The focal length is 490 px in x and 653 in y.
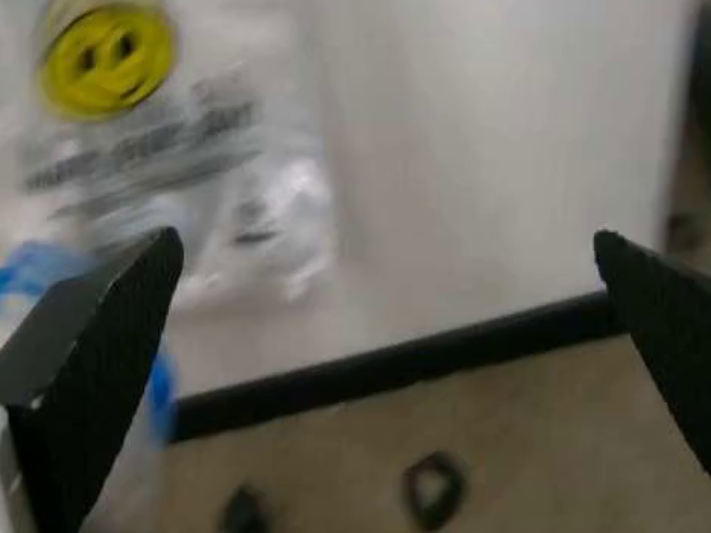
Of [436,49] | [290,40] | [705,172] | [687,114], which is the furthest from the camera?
[687,114]

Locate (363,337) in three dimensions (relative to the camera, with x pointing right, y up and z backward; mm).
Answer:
(9, -61, -571)

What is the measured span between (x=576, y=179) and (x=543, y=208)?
3.8 cm

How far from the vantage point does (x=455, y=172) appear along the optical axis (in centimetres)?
48.7

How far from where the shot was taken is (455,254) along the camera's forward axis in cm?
53.1

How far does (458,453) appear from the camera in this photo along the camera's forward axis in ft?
1.77

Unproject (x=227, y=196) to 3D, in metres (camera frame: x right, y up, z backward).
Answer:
(-0.108, 0.044, -0.407)

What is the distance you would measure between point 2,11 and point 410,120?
342 millimetres

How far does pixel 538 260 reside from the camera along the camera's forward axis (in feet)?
1.79

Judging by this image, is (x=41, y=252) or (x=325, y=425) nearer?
(x=41, y=252)

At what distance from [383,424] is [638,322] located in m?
0.49

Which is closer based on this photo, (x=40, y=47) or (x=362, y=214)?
(x=40, y=47)

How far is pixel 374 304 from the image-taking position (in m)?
0.55

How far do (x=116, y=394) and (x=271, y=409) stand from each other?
52.6 centimetres

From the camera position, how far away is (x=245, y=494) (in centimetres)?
54.7

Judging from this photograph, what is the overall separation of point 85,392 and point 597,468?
0.53 metres

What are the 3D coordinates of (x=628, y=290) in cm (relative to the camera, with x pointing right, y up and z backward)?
(5.8, -0.4, -10.8)

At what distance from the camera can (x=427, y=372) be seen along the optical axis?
59.4cm

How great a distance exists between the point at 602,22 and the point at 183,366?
0.50 m

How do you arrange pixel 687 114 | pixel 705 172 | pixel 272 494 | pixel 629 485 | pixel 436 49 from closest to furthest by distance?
pixel 436 49, pixel 629 485, pixel 272 494, pixel 705 172, pixel 687 114

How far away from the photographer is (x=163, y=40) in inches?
14.37

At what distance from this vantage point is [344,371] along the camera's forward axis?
585 mm

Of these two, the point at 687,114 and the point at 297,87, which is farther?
the point at 687,114
